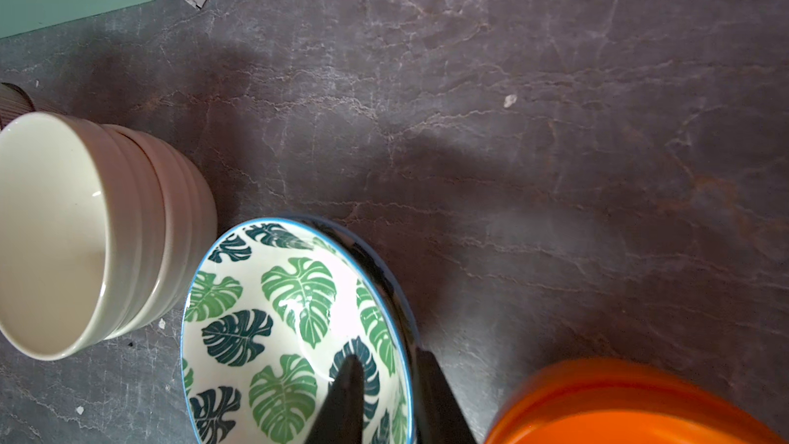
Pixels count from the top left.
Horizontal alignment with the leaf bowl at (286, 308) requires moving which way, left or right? left
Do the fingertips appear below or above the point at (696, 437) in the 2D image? above
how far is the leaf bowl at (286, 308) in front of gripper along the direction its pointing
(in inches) 3.0 in
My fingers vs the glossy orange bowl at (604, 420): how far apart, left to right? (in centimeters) right: 6.5 cm
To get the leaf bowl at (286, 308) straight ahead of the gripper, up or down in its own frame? down
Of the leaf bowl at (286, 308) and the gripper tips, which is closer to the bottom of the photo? the gripper tips
